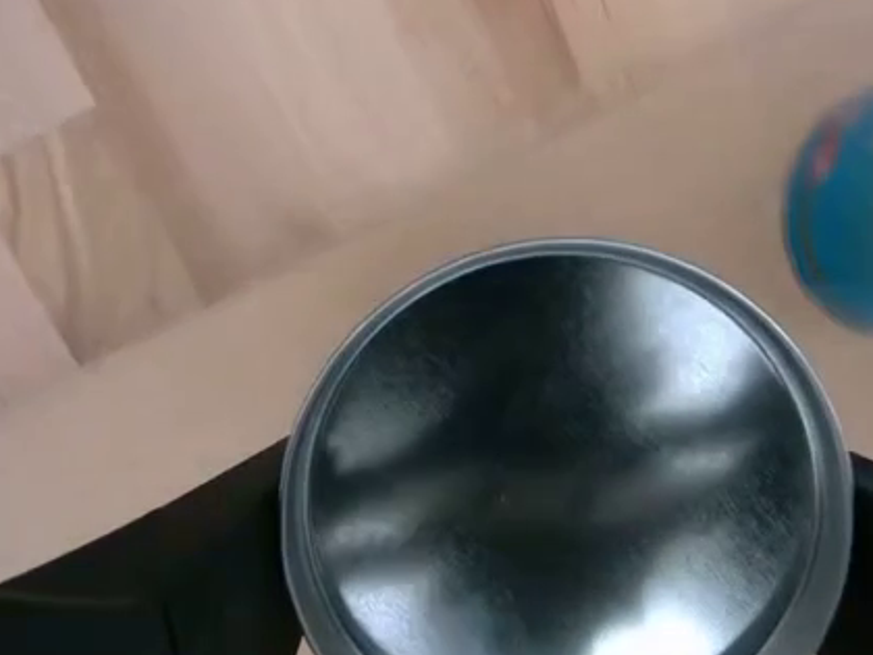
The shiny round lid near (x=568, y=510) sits 2.4 cm from the gripper's fingertips.
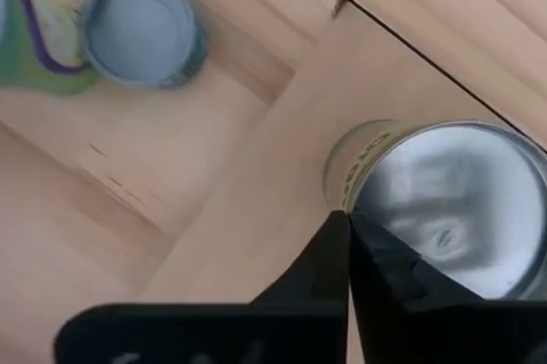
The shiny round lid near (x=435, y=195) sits 3.3 cm from the gripper's fingertips.
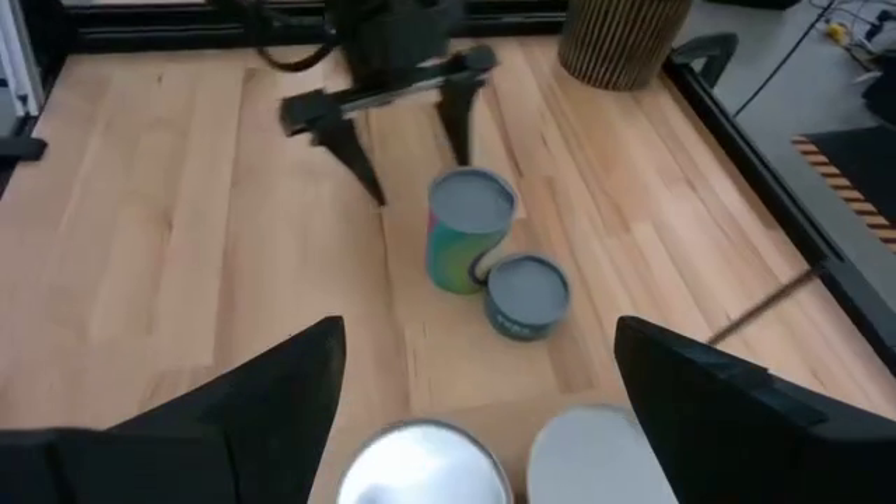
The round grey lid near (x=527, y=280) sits 25.6 cm from the gripper's fingertips.
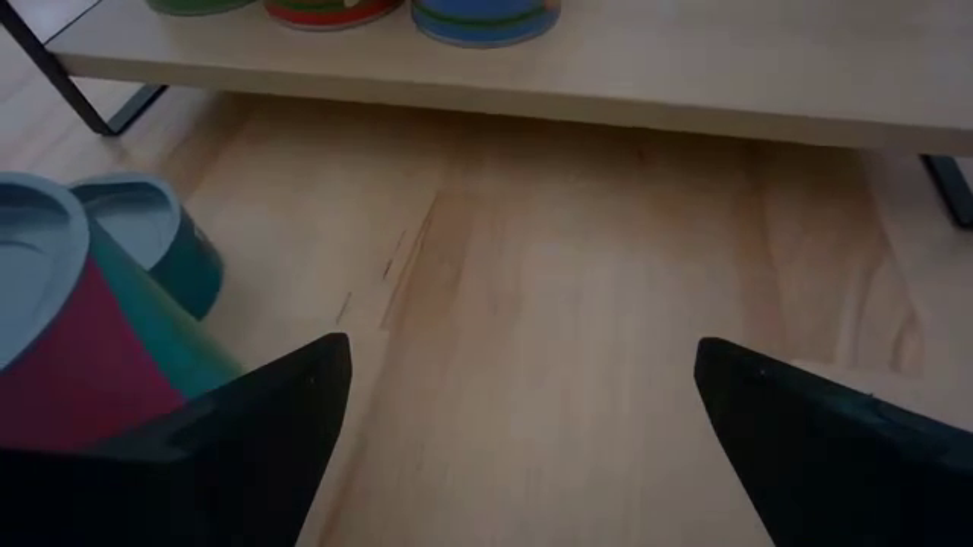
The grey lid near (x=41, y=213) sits 11.4 cm from the gripper's fingertips.
